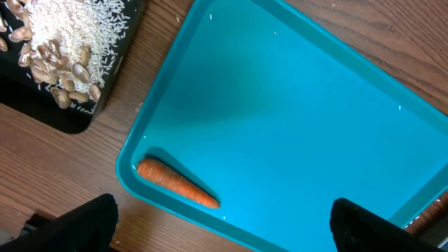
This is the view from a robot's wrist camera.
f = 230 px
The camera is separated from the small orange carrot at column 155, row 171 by 11.2 inches.
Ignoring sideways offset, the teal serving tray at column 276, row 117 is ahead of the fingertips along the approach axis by 7.7 inches.
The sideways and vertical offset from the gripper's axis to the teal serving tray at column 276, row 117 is 2.6 inches right and 1.8 inches down.
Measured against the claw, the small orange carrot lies left.
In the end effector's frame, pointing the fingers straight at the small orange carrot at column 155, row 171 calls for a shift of 3.4 inches left and 4.1 inches down.
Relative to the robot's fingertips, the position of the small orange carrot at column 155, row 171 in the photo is higher.
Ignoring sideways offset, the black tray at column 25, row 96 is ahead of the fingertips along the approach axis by 7.2 inches.
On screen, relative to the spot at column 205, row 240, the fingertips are higher.
